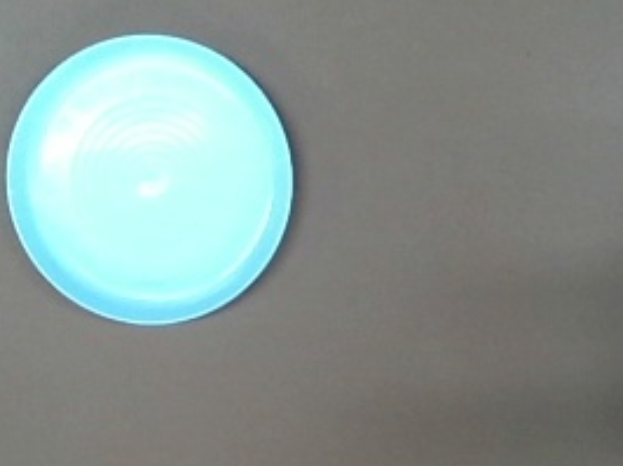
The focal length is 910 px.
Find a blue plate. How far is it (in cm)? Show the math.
Position in the image: (151, 176)
Endpoints: (149, 36), (149, 324)
Size in pixels = 324 - 36 = 288 px
Real size ~ 18.5 cm
Distance = focal length * real size / size in pixels = 910 * 18.5 / 288 = 58.5 cm
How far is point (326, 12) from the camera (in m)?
0.587
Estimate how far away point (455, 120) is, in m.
0.595
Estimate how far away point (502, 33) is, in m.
0.587
